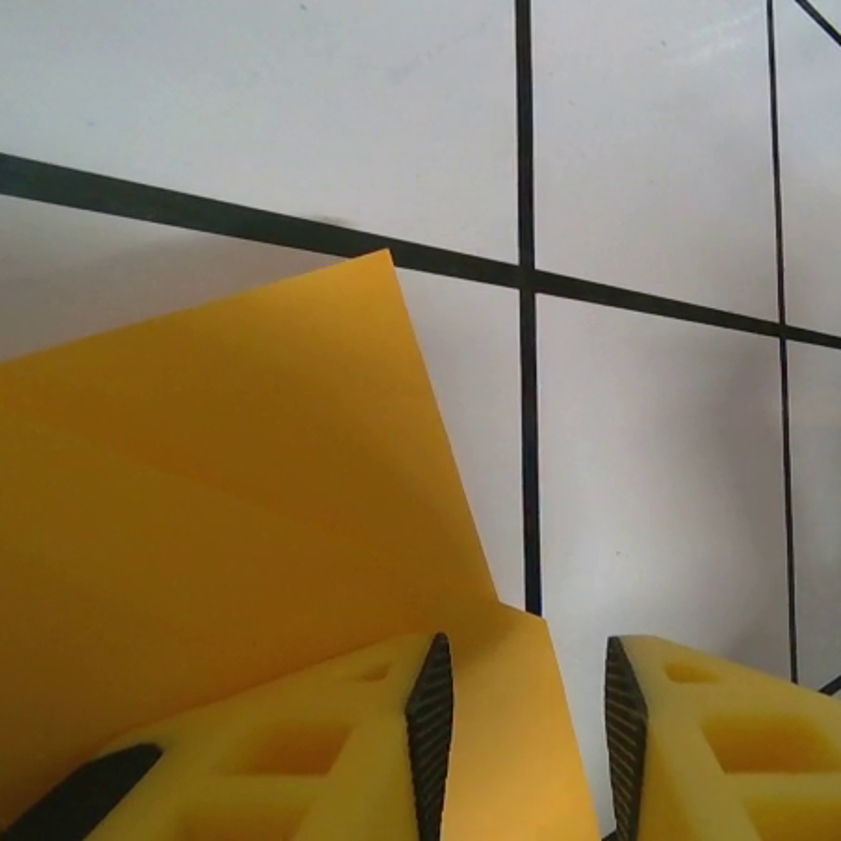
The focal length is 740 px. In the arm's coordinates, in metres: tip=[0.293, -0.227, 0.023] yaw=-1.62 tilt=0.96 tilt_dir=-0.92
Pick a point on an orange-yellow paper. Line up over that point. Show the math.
Orange-yellow paper: at (168, 507)
Going straight down, the gripper lands at: (454, 649)
Offset right in the image ≈ -0.040 m
Offset up in the image ≈ 0.021 m
Image right, in the arm's axes = (cos(yaw), sin(yaw)) = (cos(-1.62), sin(-1.62)) = (-0.049, -0.999)
Image up, in the arm's axes = (-sin(yaw), cos(yaw)) = (0.999, -0.049)
Move = offset right · image right + offset up · image up = -0.040 · (-0.049, -0.999) + 0.021 · (0.999, -0.049) = (0.023, 0.039) m
New position = tip + move = (0.293, -0.227) + (0.023, 0.039) = (0.316, -0.188) m
Distance to move = √(0.023² + 0.039²) = 0.045 m
Lined up before moving (within 0.02 m)? 0.045 ≥ 0.02, so no
